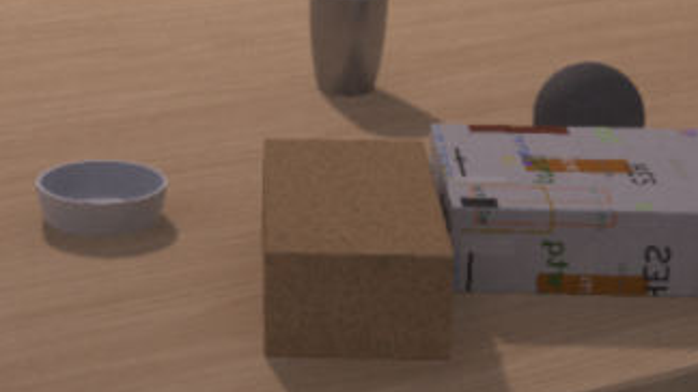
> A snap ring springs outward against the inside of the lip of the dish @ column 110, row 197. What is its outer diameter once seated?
58 mm
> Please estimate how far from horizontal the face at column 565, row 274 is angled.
90 degrees
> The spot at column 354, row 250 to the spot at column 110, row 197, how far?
204 mm
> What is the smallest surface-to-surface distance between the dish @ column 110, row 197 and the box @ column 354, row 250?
46 mm
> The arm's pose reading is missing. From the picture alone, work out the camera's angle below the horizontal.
20 degrees
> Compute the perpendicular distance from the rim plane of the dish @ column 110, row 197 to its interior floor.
13 mm
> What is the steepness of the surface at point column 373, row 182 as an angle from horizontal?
0 degrees
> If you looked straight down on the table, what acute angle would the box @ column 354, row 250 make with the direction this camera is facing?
3 degrees
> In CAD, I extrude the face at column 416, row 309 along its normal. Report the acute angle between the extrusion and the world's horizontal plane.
0 degrees
